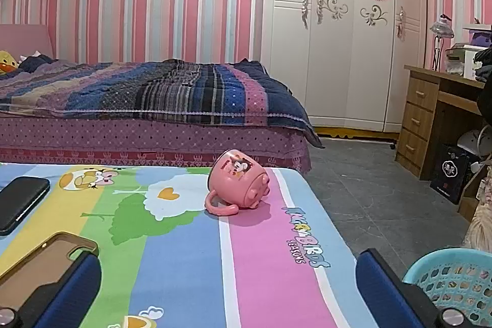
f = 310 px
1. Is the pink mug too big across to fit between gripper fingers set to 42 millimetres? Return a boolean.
True
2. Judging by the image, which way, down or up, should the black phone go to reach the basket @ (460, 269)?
Down
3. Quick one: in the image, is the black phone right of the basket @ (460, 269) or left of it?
Left
